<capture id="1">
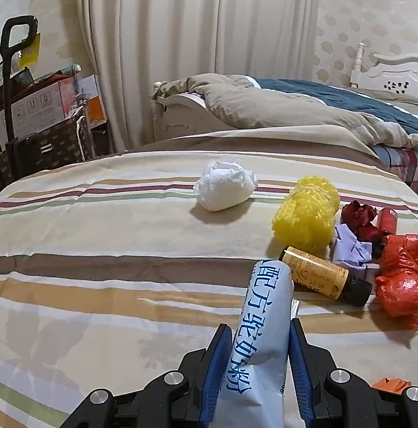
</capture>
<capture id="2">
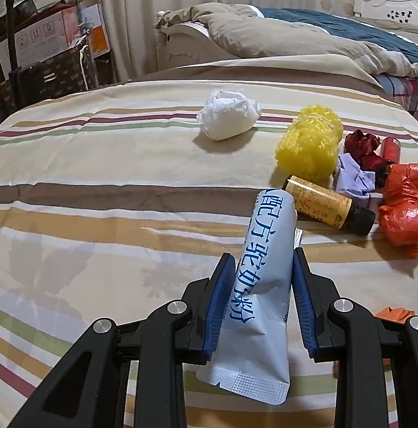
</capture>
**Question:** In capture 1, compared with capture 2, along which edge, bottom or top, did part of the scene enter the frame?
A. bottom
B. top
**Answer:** B

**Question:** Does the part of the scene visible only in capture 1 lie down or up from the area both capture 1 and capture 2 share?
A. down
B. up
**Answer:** B

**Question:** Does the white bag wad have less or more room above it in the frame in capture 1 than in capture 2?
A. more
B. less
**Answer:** A

